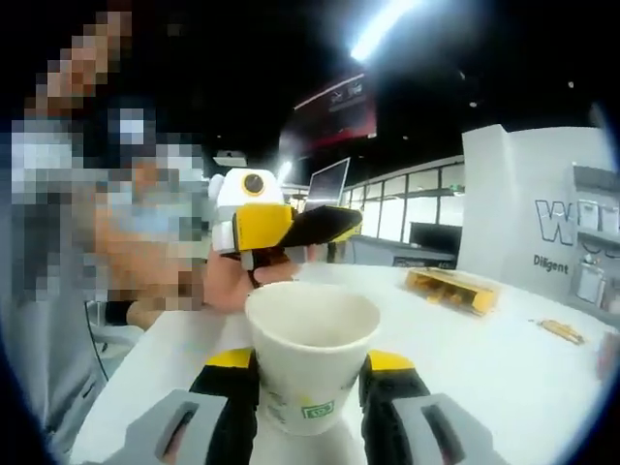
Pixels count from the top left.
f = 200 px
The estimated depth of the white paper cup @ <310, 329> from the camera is 11 cm.
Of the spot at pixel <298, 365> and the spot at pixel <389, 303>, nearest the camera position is the spot at pixel <298, 365>.
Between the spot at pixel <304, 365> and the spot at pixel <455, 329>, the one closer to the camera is the spot at pixel <304, 365>.
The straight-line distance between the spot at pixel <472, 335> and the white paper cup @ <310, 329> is 30 cm.
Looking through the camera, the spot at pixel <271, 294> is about 11 cm away.
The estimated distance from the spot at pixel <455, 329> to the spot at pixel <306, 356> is 33 cm.
